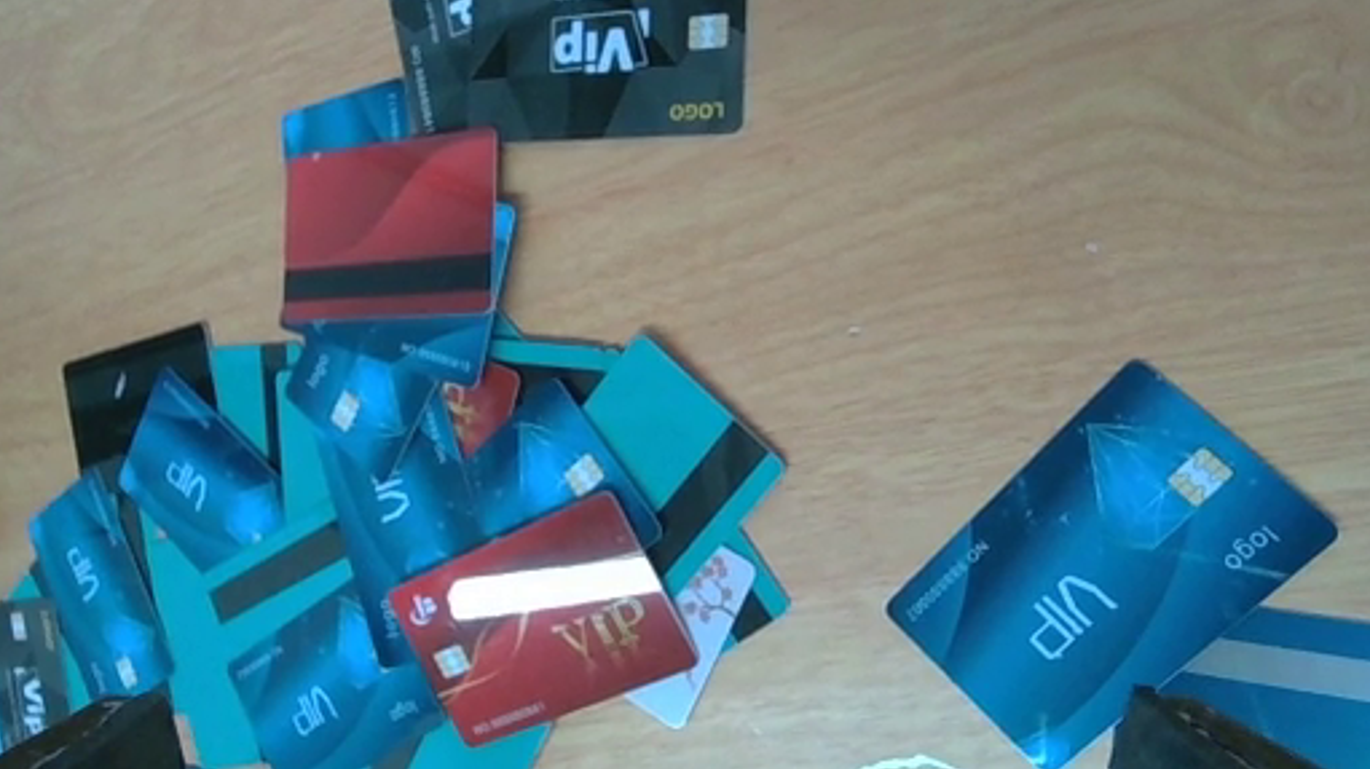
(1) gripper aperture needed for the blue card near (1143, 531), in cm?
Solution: roughly 5.3 cm
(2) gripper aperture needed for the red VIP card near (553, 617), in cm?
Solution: roughly 5.3 cm
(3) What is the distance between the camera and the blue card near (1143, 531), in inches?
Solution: Close to 9.1 in.
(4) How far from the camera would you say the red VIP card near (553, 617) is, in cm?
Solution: That's 29.8 cm.
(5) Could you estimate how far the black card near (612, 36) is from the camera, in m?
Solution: I'd estimate 0.286 m.
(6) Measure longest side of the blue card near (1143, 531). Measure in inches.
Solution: It's about 3.3 in long.
